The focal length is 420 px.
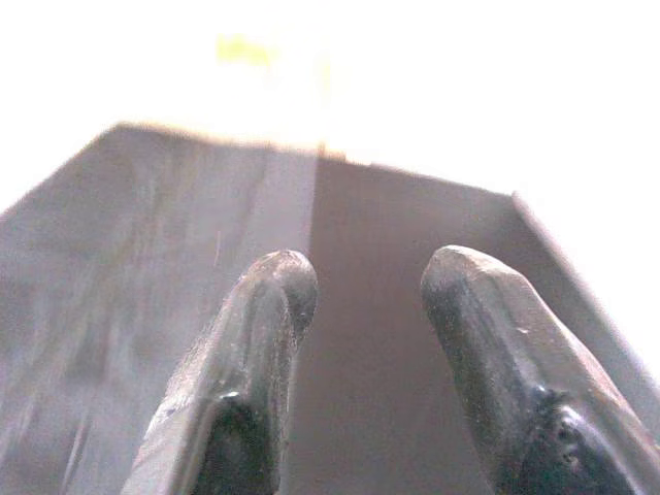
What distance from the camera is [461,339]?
0.08m

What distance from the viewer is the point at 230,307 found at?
0.235ft

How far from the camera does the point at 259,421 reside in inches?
2.36

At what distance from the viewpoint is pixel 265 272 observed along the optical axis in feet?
0.27

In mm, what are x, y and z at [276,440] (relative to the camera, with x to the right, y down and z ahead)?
(-9, 31, 67)

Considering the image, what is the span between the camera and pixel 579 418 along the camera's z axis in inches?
2.13

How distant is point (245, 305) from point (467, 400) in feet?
0.14

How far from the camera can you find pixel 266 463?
0.215 ft

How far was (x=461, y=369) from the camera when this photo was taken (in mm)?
78

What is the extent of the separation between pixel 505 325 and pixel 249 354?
0.04 m

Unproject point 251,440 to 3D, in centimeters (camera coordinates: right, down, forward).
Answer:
(-1.2, 2.8, 6.1)

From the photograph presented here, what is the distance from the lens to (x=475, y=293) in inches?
2.86

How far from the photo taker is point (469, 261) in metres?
0.08

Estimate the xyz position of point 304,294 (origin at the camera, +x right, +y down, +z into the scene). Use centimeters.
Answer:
(-0.6, 1.0, 9.0)

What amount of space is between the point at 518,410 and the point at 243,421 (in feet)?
0.13

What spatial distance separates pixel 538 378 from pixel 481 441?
2.0 centimetres
